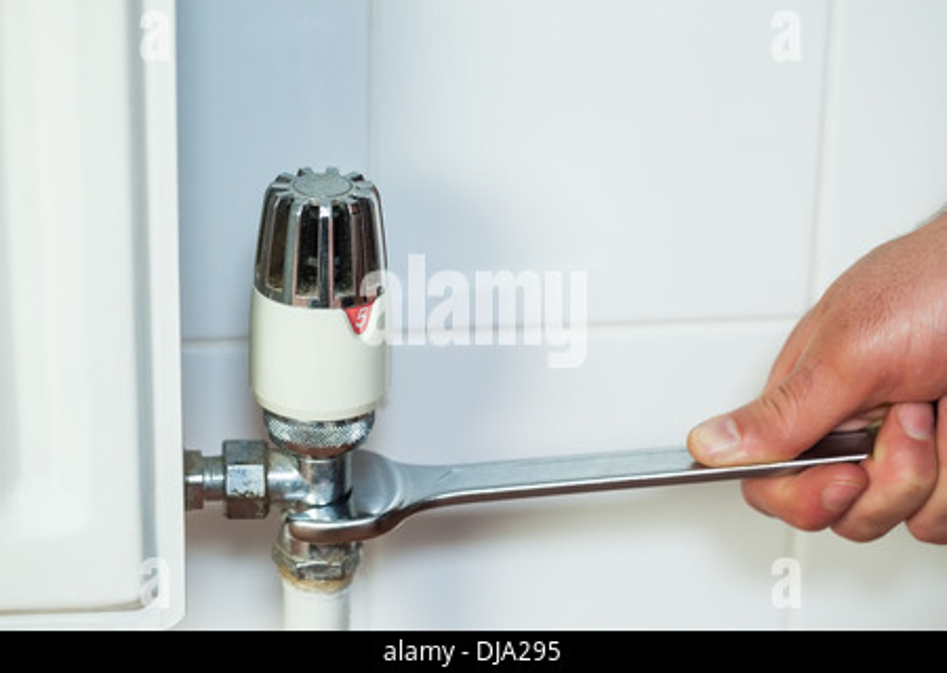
Input: Edge to edge, how wide is the chrome ribbed knob @ (318, 308) in centimetres? Number only.
Output: 4.2
Input: Before I go further, how long is the pipe fitting @ (316, 560) in centimetres? Number only.
Output: 2.9
Input: What length does the chrome ribbed knob @ (318, 308) have in centimetres? Number only.
Output: 8.7
Input: How much jaw opening does the pipe @ (316, 604) require in centimetres? Number only.
Output: 2.4
